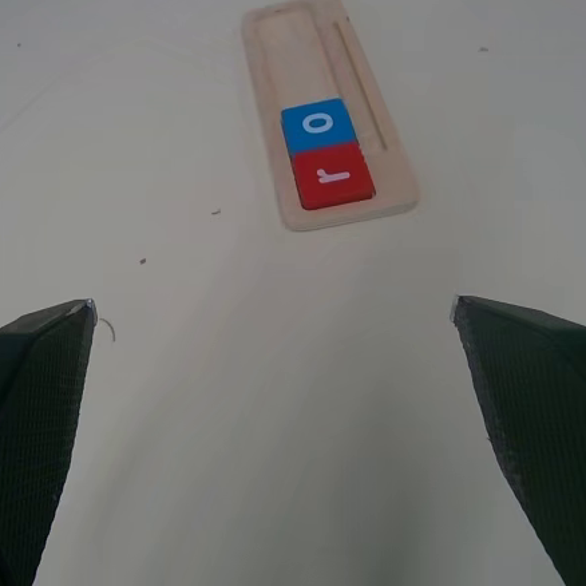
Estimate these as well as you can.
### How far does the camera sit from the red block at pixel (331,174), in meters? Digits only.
0.24

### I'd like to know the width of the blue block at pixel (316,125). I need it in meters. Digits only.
0.03

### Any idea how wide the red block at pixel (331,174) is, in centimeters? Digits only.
3

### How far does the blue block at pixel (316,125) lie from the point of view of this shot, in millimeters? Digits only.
257

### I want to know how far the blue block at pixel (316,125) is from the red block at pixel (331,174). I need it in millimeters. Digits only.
33

